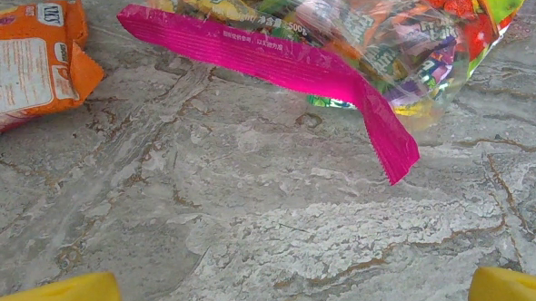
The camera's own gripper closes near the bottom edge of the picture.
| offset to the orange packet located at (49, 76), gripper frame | 13.9 cm left, 2.6 cm up, 13.1 cm forward |
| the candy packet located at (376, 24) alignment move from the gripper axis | 4.6 cm right, 5.4 cm up |
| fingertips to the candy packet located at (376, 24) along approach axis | 13.5 cm |
